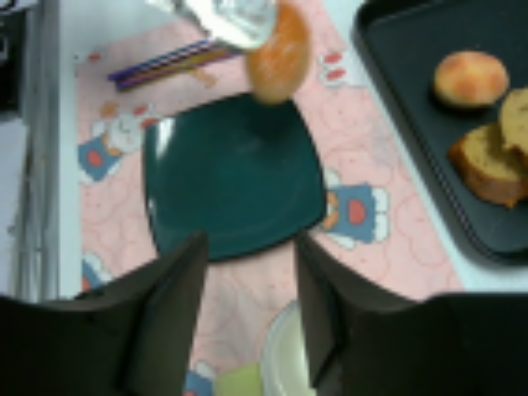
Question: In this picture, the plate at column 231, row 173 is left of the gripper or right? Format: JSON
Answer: {"answer": "left"}

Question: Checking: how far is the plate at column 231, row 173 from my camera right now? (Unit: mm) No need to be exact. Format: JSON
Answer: {"answer_mm": 345}

